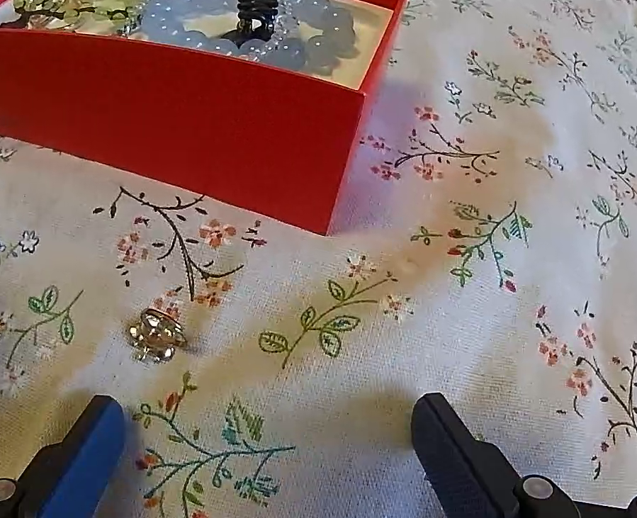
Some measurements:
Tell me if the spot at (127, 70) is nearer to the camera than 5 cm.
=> no
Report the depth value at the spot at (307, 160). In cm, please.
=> That's 11.9 cm.
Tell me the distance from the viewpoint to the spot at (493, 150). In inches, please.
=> 6.9 in.
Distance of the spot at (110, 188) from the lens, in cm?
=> It's about 14.0 cm away.
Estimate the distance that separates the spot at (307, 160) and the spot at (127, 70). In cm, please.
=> Looks like 5.8 cm.
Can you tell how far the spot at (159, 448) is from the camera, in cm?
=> The camera is 10.2 cm from the spot at (159, 448).
